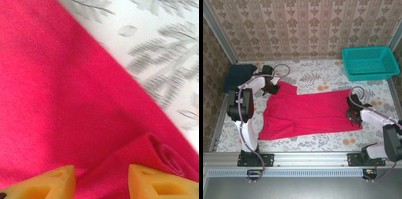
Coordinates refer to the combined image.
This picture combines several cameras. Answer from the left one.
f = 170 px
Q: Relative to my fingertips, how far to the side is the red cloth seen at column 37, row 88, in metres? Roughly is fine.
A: I'd say 0.04 metres left.
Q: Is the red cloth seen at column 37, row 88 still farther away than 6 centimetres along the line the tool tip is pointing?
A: no
